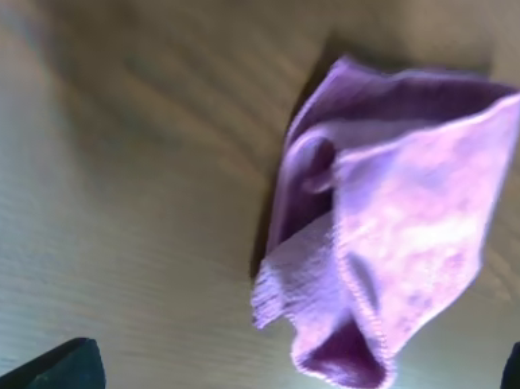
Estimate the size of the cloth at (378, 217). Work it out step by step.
Real size ≈ 16.6 cm
Edge pixels: (331, 381), (421, 71)
Size in the image = √((421 − 331)² + (381 − 71)²) = 323 px
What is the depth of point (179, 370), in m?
0.228
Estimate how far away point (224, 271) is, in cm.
22.2
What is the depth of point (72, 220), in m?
0.176
